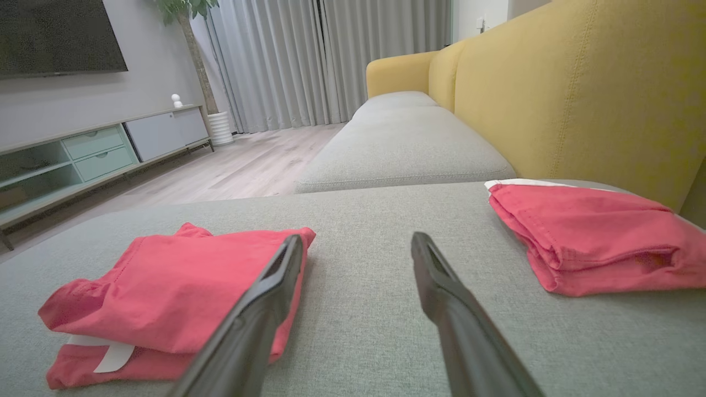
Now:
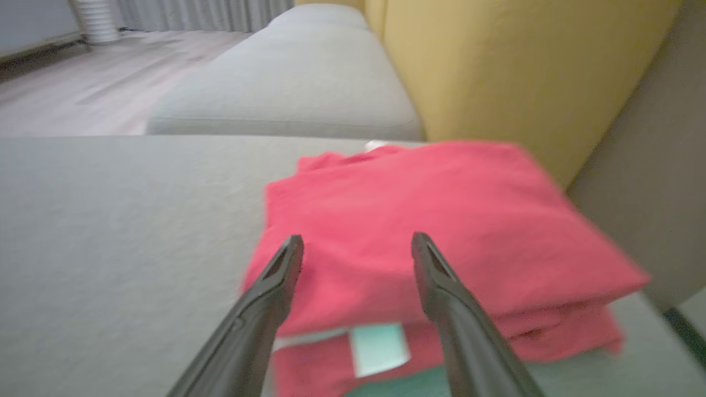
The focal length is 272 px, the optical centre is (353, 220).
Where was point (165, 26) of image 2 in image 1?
[265, 128]
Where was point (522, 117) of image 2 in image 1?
[616, 149]
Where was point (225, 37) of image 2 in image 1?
[312, 130]
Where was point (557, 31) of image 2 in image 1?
[632, 78]
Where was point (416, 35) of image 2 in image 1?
[494, 102]
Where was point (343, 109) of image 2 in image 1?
[446, 163]
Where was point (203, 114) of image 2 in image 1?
[338, 178]
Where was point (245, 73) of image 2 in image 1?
[360, 148]
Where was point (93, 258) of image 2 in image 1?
[333, 251]
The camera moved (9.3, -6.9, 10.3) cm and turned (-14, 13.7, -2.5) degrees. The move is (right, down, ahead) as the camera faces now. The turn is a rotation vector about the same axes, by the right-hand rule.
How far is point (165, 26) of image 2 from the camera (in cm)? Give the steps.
In image 1: (265, 128)
Lens distortion: too large to triangulate
Depth by eye ≈ 292.6 cm
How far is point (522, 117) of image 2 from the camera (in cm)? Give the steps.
In image 1: (616, 149)
Lens distortion: too large to triangulate
Depth by eye ≈ 43.7 cm
